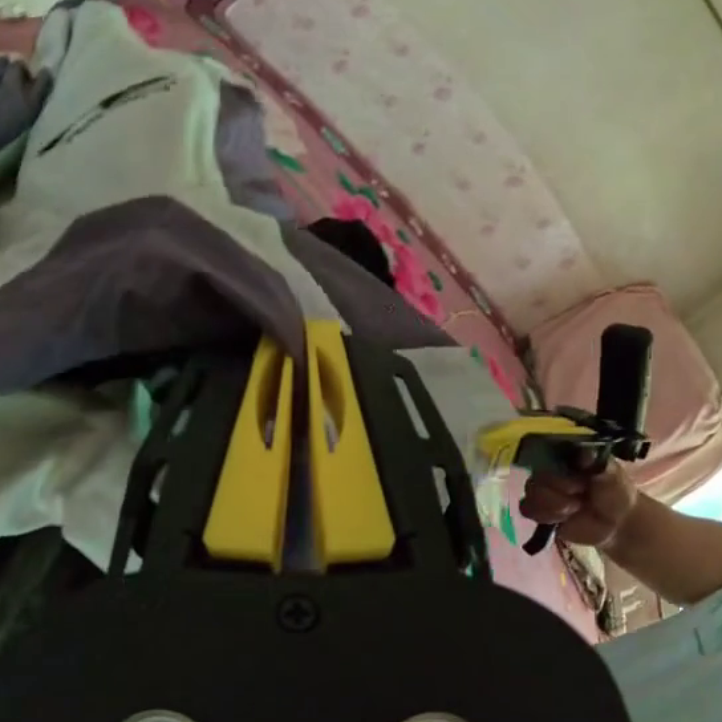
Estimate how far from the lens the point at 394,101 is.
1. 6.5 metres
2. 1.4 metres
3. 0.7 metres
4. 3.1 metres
2. 1.4 metres
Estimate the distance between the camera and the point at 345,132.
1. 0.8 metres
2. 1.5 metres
2. 1.5 metres
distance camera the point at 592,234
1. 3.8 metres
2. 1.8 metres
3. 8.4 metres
2. 1.8 metres
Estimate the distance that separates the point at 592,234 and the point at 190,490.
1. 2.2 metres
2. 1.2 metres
1. 2.2 metres
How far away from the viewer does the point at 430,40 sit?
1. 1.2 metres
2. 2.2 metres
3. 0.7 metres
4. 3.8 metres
1. 1.2 metres
